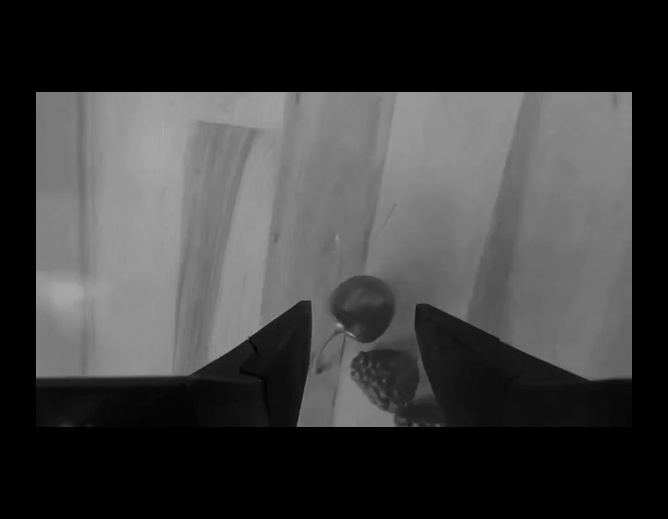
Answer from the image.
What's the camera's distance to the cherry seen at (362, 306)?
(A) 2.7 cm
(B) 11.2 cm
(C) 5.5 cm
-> B
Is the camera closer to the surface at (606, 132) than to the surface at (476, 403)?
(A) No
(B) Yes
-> A
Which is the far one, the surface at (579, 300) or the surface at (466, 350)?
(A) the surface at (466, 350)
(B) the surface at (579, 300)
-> B
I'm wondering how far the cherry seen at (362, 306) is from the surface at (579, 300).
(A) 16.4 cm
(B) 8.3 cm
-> B
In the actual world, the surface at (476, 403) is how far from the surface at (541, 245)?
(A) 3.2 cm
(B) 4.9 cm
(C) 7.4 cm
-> C
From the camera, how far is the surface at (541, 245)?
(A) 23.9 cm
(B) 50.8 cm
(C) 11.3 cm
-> C
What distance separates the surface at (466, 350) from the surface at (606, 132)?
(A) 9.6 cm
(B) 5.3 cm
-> A
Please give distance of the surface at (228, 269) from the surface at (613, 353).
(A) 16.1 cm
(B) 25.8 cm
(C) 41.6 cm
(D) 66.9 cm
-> A
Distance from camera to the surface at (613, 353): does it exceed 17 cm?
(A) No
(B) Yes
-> A
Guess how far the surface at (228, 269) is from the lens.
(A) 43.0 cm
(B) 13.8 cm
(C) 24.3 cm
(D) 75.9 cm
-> B
